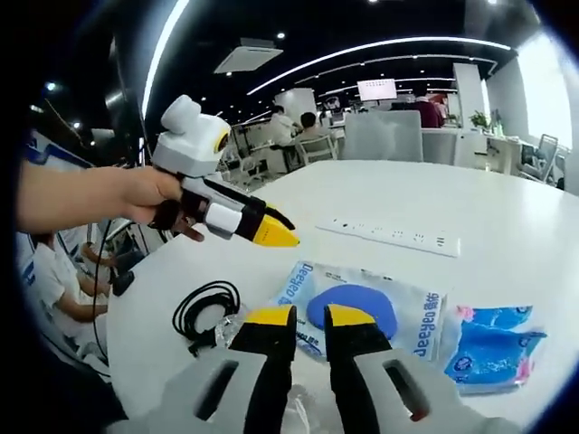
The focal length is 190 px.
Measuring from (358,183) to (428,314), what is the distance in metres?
0.528

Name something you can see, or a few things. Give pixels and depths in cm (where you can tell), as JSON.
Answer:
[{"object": "power strip", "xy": [393, 237], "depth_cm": 33.9}, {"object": "blue packet", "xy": [493, 348]}, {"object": "coiled black cable", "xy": [206, 312]}, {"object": "disc packet", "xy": [348, 294], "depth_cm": 23.7}]

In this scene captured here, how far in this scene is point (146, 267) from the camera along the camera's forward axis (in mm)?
435

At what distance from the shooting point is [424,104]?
1.628 metres

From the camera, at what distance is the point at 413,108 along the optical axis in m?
1.745

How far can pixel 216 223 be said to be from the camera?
0.163m

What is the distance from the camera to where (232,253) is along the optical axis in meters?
0.416

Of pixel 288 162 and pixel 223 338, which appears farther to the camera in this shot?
pixel 288 162

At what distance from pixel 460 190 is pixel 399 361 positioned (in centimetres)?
61.0

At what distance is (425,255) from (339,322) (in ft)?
0.875

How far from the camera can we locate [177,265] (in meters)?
0.415

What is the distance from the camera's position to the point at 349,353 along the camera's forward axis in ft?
0.203

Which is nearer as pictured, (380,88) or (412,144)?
(412,144)

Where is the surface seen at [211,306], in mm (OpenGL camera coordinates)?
(-161, -146, -278)

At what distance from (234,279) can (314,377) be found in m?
0.232

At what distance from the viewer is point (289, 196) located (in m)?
0.661

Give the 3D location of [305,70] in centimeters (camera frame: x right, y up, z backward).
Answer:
(-0.2, 381.6, -375.5)

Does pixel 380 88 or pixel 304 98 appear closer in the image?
pixel 380 88
